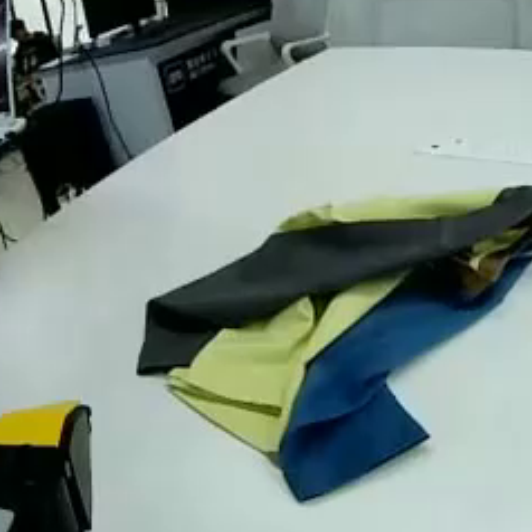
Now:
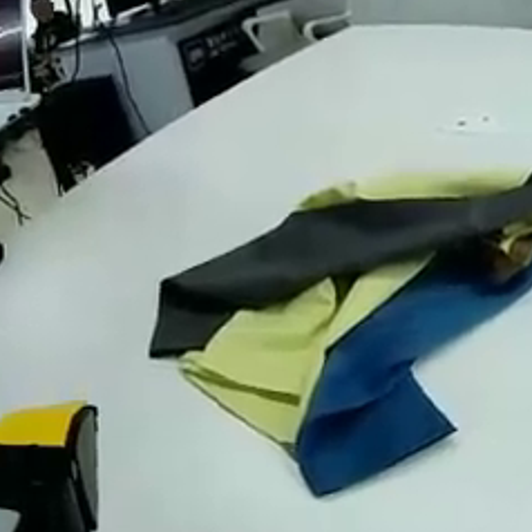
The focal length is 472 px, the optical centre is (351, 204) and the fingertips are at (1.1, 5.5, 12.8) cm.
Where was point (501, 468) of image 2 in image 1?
[479, 474]
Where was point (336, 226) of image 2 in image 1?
[313, 248]
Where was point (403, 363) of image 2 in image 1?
[379, 375]
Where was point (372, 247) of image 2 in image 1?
[347, 266]
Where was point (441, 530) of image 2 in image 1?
out of view
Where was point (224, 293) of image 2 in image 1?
[207, 313]
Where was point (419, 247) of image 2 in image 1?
[392, 266]
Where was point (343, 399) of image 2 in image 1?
[323, 410]
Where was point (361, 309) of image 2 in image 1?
[338, 325]
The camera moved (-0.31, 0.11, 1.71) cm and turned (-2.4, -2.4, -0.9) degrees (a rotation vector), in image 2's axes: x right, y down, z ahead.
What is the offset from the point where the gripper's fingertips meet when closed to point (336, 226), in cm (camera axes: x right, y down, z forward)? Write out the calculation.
Same point in image 1: (313, 248)
Lens distortion: small
Corrected for the turn = (313, 248) rotated by (2.4, 2.4, 0.9) degrees = (332, 228)
Disparity in x = 332 − 336 = -4 px, too small to triangulate
Estimated depth ≈ 38.1 cm
Right of the camera = (x − centre x) × depth / focal length = (336 − 351) × 38.1 / 472 = -1.2 cm
Down from the camera = (y − centre y) × depth / focal length = (226 − 204) × 38.1 / 472 = 1.8 cm
From the fingertips = (right, down, depth) − fingertips = (-1.2, 1.8, 38.1) − (1.1, 5.5, 12.8) = (-2.3, -3.7, 25.3) cm
Would closing now pinch that exact spot? no
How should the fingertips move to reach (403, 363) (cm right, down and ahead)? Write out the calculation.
Same point in image 1: (379, 375)
Lens distortion: small
Corrected for the turn = (379, 375) rotated by (2.4, 2.4, 0.9) degrees = (396, 354)
Disparity in y = 354 − 363 = -9 px, too small to triangulate
Estimated depth ≈ 29.1 cm
Right of the camera ≈ 3.4 cm
Down from the camera ≈ 10.2 cm
From the fingertips = (right, down, depth) − fingertips = (3.4, 10.2, 29.1) − (1.1, 5.5, 12.8) = (2.3, 4.7, 16.3) cm
Would closing now pinch that exact spot? no
